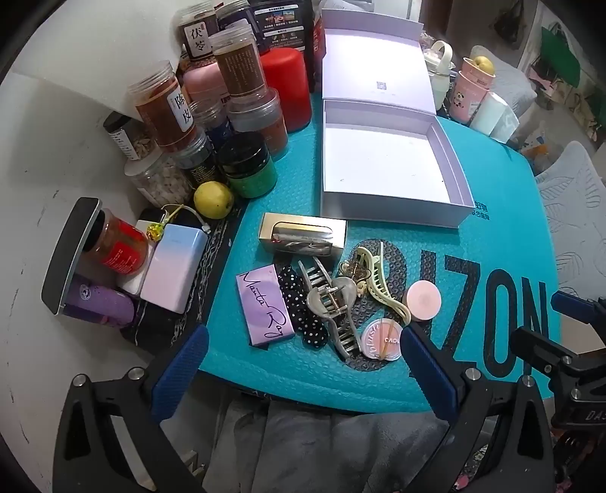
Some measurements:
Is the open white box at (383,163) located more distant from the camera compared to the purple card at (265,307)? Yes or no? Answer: Yes.
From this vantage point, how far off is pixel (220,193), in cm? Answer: I'd say 30.4 centimeters.
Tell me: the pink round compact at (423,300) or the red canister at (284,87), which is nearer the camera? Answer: Looks like the pink round compact.
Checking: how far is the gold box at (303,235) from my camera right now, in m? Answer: 0.274 meters or so.
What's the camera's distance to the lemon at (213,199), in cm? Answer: Close to 30.0 centimeters.
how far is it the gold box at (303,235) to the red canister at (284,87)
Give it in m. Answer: Just about 0.252 meters.
